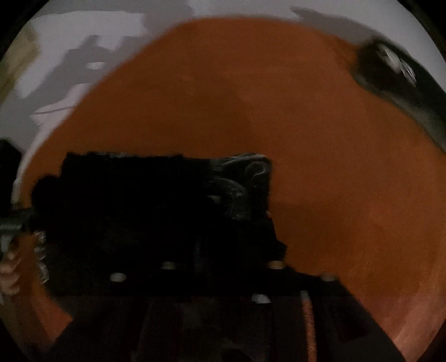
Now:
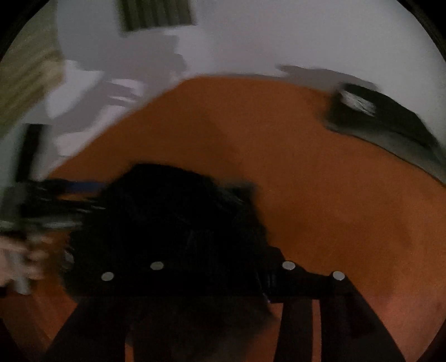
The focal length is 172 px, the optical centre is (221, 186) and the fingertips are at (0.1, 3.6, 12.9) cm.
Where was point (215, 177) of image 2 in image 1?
[225, 151]
